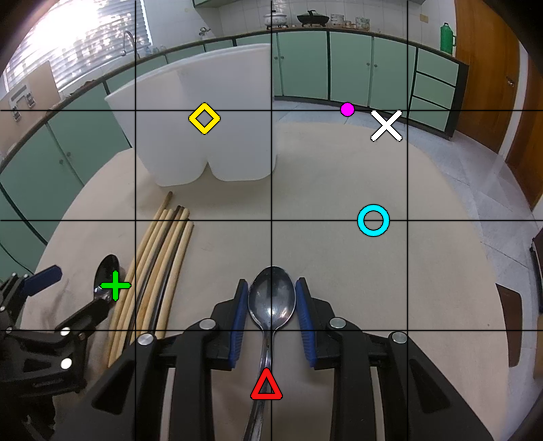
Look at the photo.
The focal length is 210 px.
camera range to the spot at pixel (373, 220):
147 mm
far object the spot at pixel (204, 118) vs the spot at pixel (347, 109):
the spot at pixel (347, 109)
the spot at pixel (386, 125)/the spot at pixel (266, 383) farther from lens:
the spot at pixel (386, 125)
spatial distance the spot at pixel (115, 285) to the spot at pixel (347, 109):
1976 mm
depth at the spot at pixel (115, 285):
125 mm
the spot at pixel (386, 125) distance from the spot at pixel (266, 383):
1803 mm
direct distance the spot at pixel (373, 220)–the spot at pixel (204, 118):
152 mm
